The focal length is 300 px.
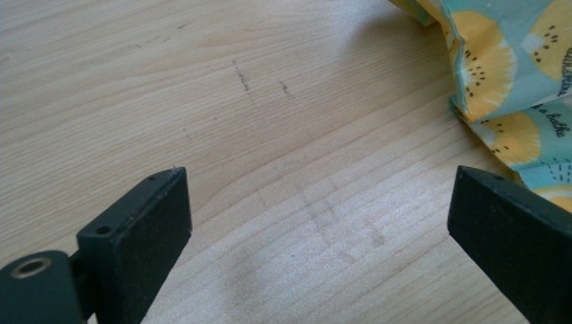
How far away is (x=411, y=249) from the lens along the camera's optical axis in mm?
130

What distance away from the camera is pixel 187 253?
13.7cm

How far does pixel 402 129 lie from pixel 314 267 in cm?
8.7

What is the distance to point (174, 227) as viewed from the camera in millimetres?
83

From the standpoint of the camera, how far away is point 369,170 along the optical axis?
0.15 meters

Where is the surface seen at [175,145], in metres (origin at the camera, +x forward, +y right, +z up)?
(0.167, -0.062, 0.009)

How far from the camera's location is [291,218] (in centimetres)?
14.1

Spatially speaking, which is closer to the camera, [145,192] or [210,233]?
[145,192]

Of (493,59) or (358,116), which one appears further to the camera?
(358,116)

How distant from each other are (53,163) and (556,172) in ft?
0.84

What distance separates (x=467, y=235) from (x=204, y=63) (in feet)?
0.58

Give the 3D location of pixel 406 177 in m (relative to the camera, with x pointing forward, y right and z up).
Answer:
(0.146, 0.060, -0.007)

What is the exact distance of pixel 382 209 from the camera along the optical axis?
0.457ft

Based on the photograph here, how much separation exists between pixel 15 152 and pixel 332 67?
197mm

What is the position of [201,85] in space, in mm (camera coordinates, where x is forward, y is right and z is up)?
(187, -53, 48)

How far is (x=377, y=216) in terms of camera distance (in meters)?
0.14

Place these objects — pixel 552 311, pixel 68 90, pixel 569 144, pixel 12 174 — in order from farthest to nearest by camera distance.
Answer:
1. pixel 68 90
2. pixel 12 174
3. pixel 569 144
4. pixel 552 311

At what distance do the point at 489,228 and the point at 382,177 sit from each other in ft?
0.23

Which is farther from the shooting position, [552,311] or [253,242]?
[253,242]

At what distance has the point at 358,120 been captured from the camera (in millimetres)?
165

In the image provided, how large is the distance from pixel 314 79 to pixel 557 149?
125 millimetres

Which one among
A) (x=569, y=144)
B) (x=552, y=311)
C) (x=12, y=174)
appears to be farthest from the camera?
(x=12, y=174)

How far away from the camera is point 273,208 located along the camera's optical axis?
0.14 metres
